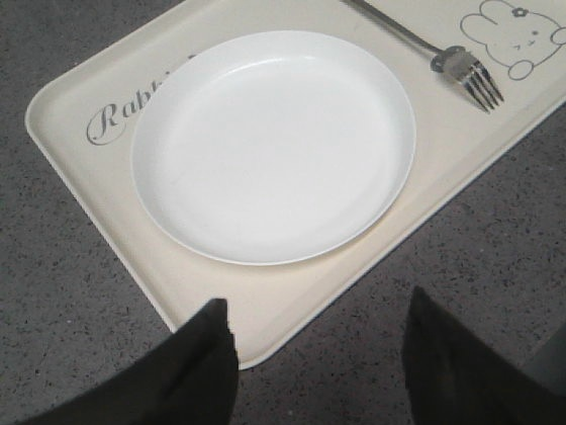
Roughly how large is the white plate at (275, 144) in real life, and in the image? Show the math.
Real size ≈ 18.4 cm
Edge pixels: (132, 148), (413, 148)
Size in the image = 413 - 132 = 281 px
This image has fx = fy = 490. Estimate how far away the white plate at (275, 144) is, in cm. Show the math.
Depth = focal length × real size / size in the image = 490 × 18.4 / 281 = 32.1 cm
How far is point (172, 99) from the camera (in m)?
0.352
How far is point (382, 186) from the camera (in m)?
0.313
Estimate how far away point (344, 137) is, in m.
0.336
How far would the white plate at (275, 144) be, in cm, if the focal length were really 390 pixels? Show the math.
Depth = focal length × real size / size in the image = 390 × 18.4 / 281 = 25.5 cm
